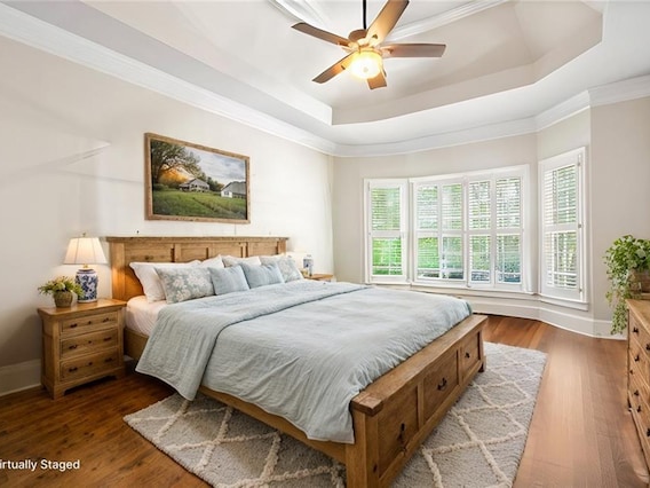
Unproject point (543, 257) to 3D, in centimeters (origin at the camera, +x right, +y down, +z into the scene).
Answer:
(304, 18, 448)

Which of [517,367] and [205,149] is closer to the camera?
[517,367]

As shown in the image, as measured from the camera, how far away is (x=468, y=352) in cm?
263

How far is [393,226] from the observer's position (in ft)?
19.0

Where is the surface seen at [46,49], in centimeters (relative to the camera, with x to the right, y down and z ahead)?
(-228, -159, 284)

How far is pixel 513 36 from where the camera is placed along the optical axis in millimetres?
3481

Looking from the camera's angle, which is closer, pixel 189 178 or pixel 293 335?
pixel 293 335

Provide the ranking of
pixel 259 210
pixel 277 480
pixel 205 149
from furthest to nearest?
pixel 259 210 > pixel 205 149 > pixel 277 480

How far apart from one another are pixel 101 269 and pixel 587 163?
538cm

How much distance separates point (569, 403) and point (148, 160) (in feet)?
14.0

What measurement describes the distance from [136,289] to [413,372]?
2796 millimetres

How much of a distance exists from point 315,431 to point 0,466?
1.76m

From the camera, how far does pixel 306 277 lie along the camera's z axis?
15.7ft

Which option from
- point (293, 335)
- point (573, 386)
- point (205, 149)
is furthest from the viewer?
point (205, 149)

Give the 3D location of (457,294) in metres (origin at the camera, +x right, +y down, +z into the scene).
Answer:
(2.13, 0.82, 5.24)

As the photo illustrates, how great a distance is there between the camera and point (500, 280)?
494cm

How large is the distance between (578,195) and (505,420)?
126 inches

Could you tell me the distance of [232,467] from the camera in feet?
5.85

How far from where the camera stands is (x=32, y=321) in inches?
110

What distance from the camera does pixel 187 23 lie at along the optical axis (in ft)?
10.1

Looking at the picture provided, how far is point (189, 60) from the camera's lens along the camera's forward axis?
322cm

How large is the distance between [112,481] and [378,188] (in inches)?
202

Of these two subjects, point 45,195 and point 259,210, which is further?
point 259,210
